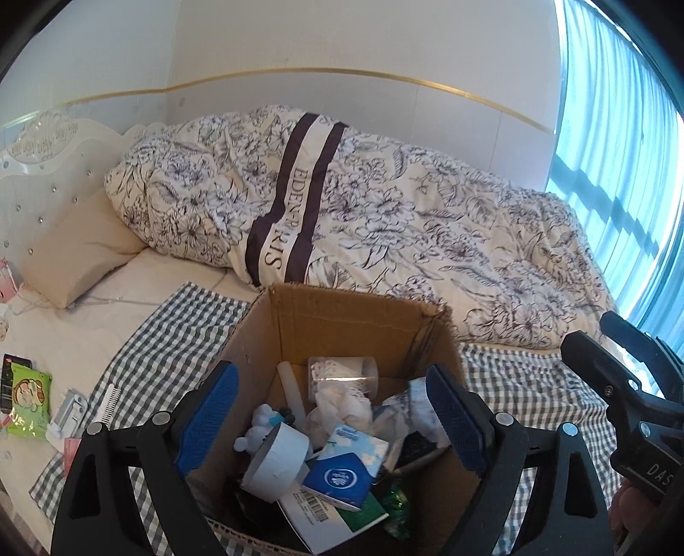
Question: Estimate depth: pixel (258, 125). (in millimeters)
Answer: 632 mm

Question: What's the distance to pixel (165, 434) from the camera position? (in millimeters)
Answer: 61 mm

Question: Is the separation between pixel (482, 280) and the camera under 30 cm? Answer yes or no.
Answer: no

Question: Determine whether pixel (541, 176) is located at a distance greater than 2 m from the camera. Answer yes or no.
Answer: no

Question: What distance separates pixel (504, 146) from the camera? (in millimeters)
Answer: 863 mm

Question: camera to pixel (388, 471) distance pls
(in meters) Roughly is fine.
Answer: 0.22 m

